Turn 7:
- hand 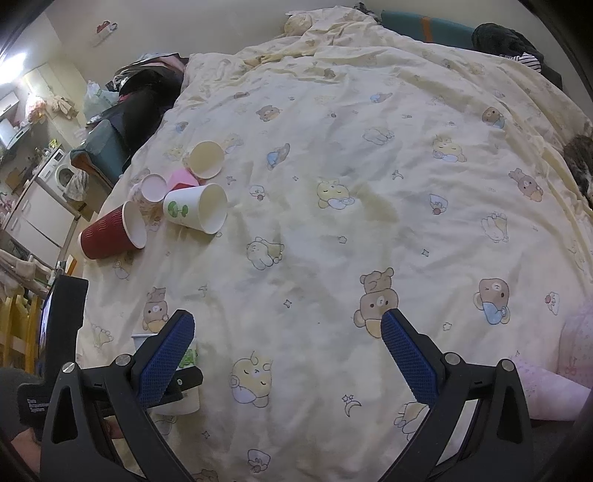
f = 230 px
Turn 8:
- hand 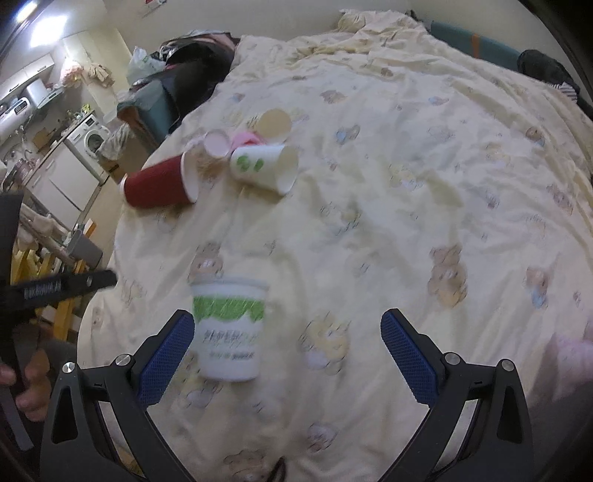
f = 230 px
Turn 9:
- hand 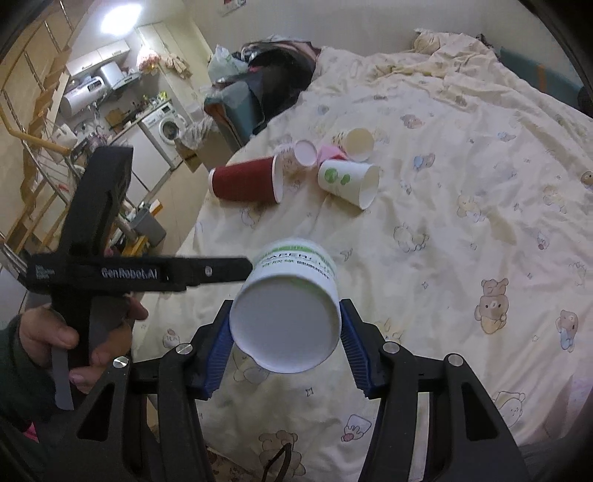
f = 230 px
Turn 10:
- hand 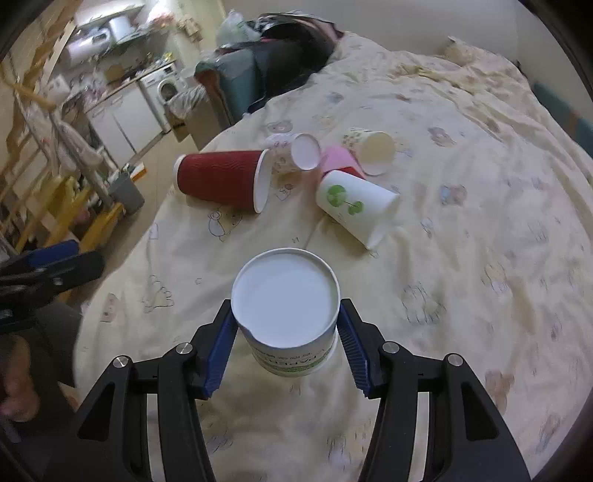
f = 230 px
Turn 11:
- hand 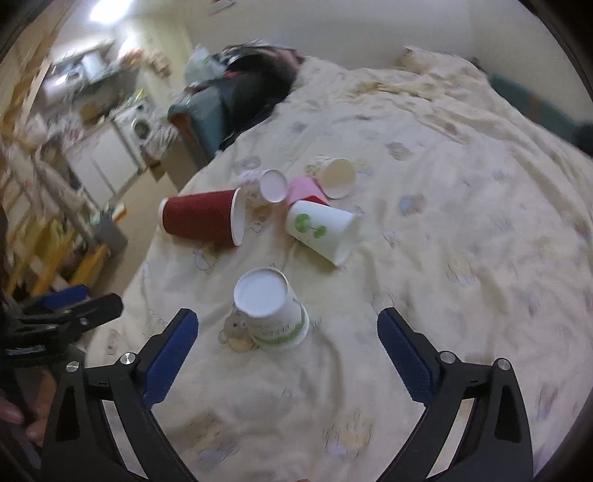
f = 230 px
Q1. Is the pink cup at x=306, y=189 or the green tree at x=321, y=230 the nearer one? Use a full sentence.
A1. Between the pink cup at x=306, y=189 and the green tree at x=321, y=230, the one that comes first in depth is the green tree.

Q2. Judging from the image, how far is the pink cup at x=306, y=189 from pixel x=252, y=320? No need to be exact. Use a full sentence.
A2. The direct distance between the pink cup at x=306, y=189 and pixel x=252, y=320 works out to 8 inches.

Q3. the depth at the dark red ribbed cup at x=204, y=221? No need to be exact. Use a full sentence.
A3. The dark red ribbed cup at x=204, y=221 is at a depth of 12 inches.

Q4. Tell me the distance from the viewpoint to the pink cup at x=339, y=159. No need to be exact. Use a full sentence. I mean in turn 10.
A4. The camera sees the pink cup at x=339, y=159 at a depth of 11 inches.

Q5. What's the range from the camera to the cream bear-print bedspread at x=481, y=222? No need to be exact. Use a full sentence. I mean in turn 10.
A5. Along the camera's viewing axis, the cream bear-print bedspread at x=481, y=222 is 9 inches out.

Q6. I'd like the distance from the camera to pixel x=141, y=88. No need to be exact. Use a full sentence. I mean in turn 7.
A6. Relative to the camera, pixel x=141, y=88 sits at a depth of 29 inches.

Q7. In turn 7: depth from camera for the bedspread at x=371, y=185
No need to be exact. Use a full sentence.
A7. From the lens, the bedspread at x=371, y=185 is about 11 inches away.

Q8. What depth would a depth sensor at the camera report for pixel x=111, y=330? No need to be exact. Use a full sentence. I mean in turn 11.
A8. As far as I can tell, pixel x=111, y=330 is 10 inches from the camera.

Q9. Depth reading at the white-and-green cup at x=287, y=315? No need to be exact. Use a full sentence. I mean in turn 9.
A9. The picture puts the white-and-green cup at x=287, y=315 at a depth of 4 inches.

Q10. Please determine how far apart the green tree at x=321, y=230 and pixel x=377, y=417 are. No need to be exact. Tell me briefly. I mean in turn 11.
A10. The green tree at x=321, y=230 and pixel x=377, y=417 are 9 inches apart.

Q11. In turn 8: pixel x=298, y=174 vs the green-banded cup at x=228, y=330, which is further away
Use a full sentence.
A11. Of the pair pixel x=298, y=174 and the green-banded cup at x=228, y=330, the one farther out is pixel x=298, y=174.

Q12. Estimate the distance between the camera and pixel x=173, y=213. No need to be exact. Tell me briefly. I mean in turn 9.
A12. Pixel x=173, y=213 lies at roughly 68 inches from the camera.

